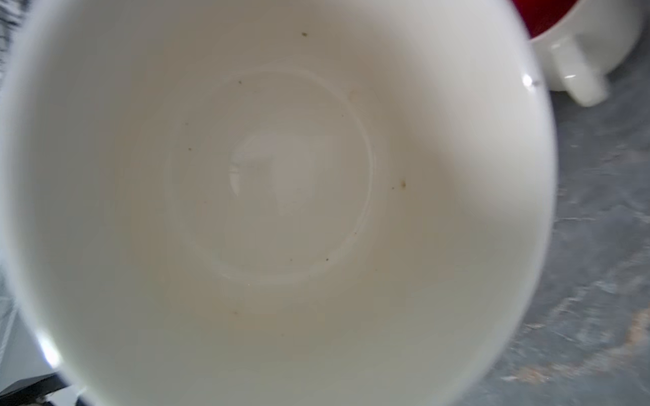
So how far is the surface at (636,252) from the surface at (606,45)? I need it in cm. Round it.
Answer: 13cm
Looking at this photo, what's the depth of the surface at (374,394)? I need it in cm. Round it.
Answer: 8cm
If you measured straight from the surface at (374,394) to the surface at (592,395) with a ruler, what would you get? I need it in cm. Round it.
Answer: 23cm
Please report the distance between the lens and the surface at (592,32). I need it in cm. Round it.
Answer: 20cm
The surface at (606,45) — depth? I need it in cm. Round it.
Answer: 21cm
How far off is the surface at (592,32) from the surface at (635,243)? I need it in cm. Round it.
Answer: 13cm
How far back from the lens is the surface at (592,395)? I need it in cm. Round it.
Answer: 21cm
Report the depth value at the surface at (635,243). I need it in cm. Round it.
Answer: 21cm
